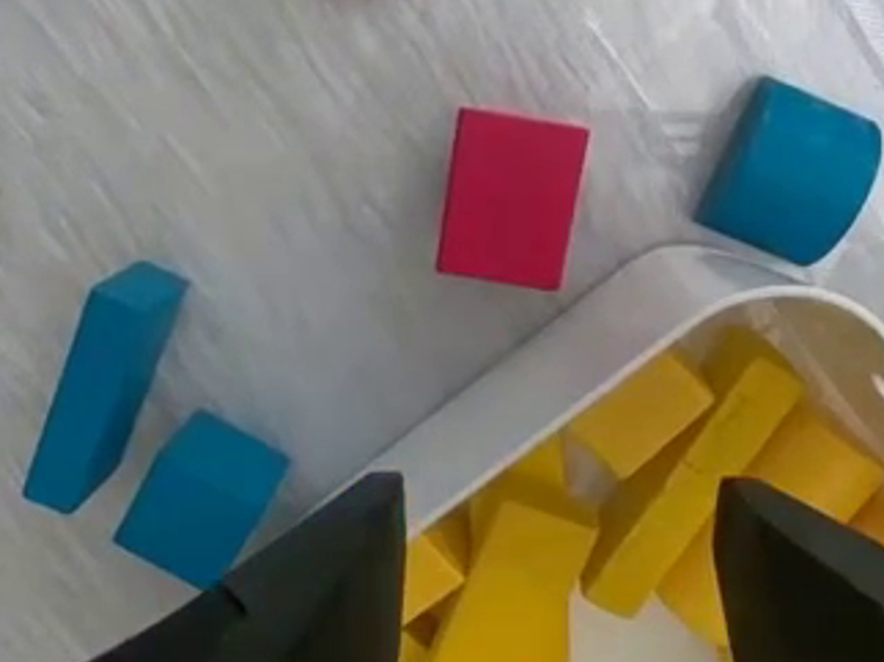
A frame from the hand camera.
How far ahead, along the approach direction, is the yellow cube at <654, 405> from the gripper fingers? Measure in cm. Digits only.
9.0
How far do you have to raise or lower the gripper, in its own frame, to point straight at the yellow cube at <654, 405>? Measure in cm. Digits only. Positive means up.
-2.5
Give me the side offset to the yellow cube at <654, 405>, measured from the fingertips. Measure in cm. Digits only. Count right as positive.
2.8
